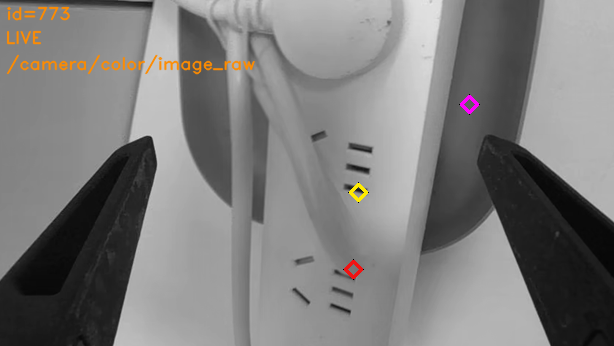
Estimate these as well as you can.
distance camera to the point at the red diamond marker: 6.0 inches
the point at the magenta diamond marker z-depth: 6.8 inches
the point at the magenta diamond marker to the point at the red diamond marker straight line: 2.9 inches
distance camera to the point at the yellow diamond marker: 5.8 inches
